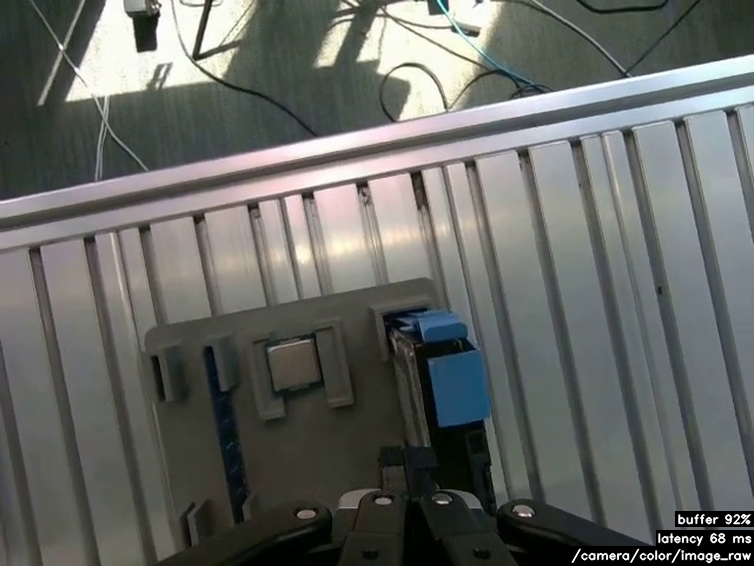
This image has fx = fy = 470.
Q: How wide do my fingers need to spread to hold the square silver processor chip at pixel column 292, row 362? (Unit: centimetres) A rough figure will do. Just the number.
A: 3
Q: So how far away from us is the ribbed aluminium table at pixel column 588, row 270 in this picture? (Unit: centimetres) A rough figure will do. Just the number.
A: 34
